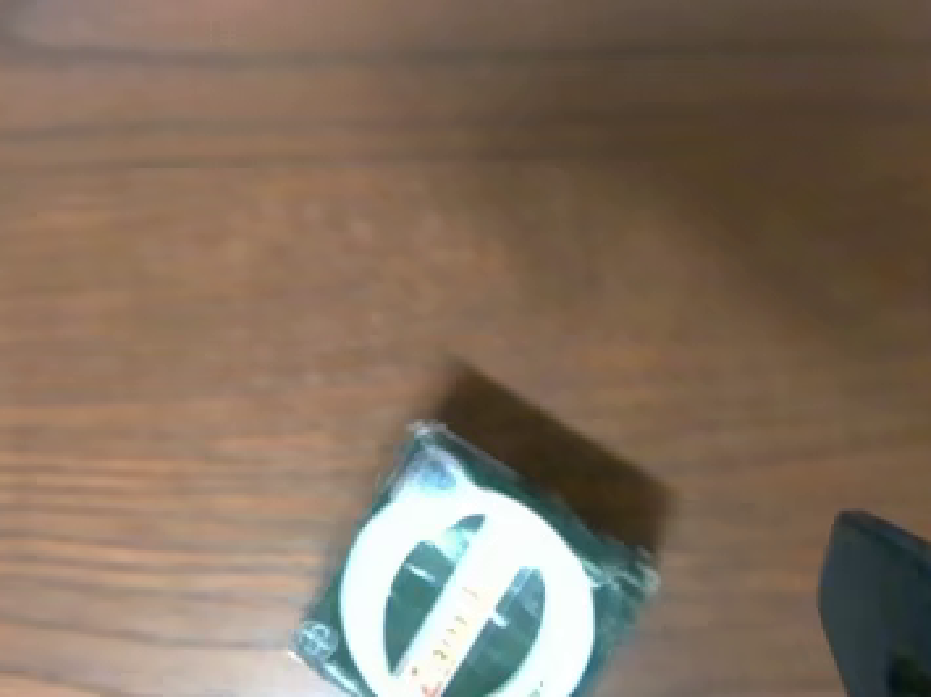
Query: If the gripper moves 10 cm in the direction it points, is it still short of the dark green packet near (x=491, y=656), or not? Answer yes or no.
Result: no
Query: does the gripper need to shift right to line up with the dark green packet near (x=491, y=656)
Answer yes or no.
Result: yes
